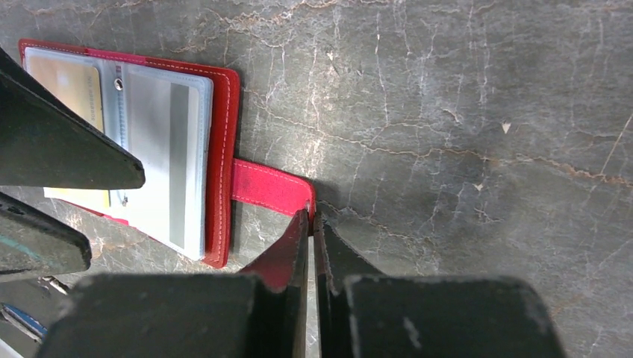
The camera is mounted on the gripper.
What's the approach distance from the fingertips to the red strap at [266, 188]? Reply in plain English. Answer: Along the tool axis, the red strap at [266, 188] sits beyond the tool tip by 1.5 cm.
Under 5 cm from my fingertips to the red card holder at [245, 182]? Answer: yes
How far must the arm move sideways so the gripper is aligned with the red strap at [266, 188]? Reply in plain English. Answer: The off-center distance of the red strap at [266, 188] from the gripper centerline is 2.2 cm left.
